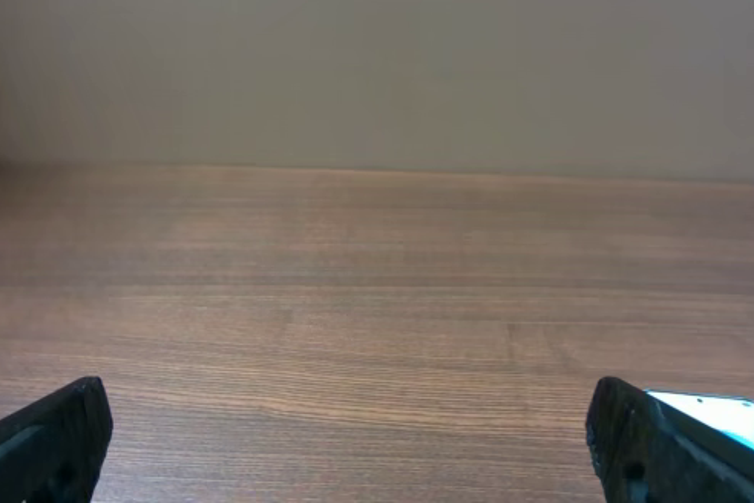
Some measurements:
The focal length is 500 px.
How far do I shift left or right to line up with the phone? In millimeters, please.
228 right
Do the fingers need to come up or go down in the wrist cam's view to aim at the phone?
down
would 300 mm of forward travel leave the gripper short of the phone
no
